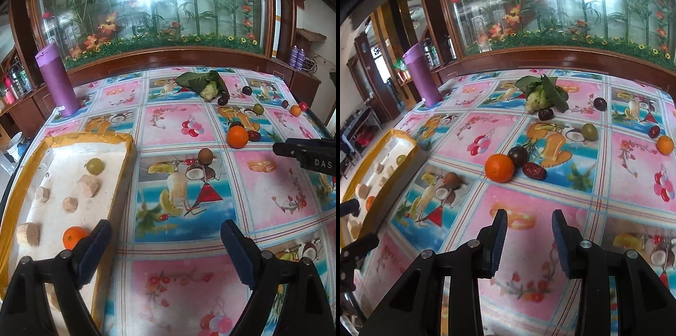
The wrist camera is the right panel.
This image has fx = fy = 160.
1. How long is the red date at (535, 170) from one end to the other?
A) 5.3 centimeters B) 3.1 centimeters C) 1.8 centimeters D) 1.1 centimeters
B) 3.1 centimeters
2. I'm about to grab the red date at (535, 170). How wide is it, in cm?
1.9 centimeters
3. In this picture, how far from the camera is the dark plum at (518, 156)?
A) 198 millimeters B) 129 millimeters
A) 198 millimeters
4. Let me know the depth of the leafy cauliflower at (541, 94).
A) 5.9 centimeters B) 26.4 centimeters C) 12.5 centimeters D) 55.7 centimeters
B) 26.4 centimeters
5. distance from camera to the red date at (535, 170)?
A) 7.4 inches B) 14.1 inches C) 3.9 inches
A) 7.4 inches
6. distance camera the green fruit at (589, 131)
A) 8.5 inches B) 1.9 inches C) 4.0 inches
A) 8.5 inches
